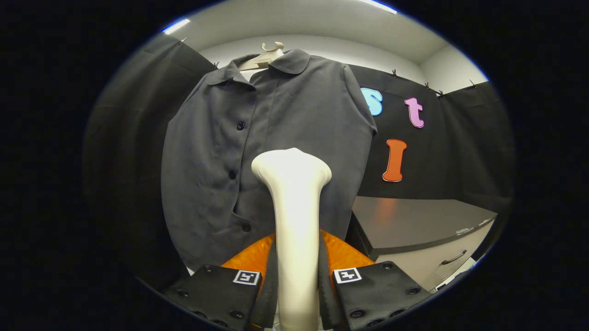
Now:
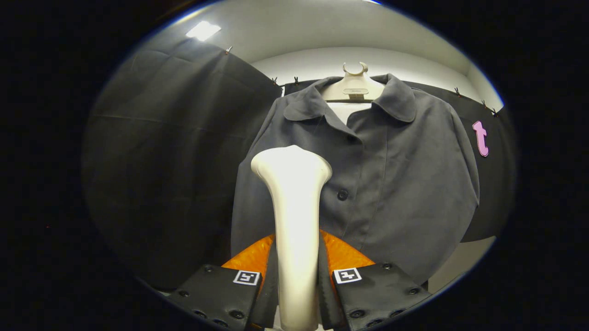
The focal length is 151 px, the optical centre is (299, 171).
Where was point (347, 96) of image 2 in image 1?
[256, 65]
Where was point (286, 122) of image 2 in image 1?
[208, 87]
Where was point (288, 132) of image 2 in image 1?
[208, 93]
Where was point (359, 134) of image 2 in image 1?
[256, 85]
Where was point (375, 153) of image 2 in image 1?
[266, 95]
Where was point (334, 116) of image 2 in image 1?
[241, 77]
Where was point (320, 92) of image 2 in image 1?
[237, 64]
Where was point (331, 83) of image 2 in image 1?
[249, 59]
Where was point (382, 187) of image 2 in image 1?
[270, 117]
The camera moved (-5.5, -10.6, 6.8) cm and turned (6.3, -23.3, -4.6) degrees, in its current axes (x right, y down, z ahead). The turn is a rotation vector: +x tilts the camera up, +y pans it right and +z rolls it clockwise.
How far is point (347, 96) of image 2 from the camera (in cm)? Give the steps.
Match in image 1: (256, 65)
Lens distortion: too large to triangulate
Depth ~ 25.7 cm
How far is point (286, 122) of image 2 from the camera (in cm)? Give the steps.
Match in image 1: (208, 87)
Lens distortion: too large to triangulate
Depth ~ 28.6 cm
